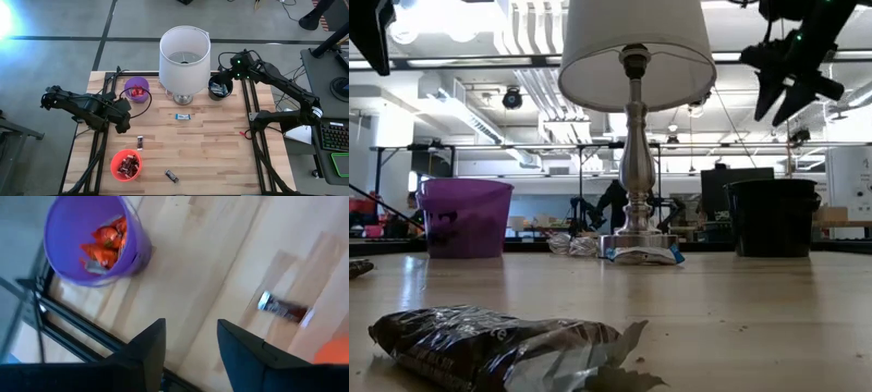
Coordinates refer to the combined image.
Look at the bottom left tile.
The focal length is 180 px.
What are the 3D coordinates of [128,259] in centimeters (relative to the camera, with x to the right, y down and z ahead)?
(-6.8, -5.2, 25.2)

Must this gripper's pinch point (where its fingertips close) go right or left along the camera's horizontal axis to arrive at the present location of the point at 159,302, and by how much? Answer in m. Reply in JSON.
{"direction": "left", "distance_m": 0.042}

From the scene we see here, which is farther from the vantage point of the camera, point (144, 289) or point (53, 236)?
point (144, 289)

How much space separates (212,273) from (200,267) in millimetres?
25

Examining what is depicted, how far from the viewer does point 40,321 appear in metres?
0.391

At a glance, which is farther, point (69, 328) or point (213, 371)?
point (69, 328)

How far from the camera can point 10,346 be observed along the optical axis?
0.450 metres

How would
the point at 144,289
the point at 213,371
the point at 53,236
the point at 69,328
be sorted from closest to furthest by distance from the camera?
the point at 53,236 → the point at 213,371 → the point at 144,289 → the point at 69,328

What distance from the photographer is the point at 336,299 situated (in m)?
0.268

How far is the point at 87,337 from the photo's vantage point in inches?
15.17

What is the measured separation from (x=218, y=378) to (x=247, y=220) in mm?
282

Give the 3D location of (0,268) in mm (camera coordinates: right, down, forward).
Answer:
(-1746, -264, 1744)

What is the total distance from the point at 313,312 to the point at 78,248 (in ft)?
1.338

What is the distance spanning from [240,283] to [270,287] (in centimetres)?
4.8

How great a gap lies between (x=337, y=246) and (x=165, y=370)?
0.350m

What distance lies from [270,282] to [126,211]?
245 millimetres

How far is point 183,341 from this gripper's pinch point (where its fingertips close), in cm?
23.2

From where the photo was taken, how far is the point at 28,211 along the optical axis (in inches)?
63.80

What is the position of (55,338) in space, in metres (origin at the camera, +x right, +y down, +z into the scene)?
(-0.267, 0.096, 0.386)

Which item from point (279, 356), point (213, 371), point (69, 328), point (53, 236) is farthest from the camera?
point (69, 328)

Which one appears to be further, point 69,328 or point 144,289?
point 69,328

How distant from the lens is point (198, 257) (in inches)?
12.65

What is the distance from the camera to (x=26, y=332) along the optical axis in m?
0.431

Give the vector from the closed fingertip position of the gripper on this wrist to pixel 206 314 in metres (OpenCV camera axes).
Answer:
(0.045, 0.016, 0.211)

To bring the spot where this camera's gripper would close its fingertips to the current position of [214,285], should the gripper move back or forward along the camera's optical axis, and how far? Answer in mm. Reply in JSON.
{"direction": "forward", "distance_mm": 206}

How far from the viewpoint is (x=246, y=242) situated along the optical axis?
300mm

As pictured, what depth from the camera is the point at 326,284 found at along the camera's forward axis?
271mm
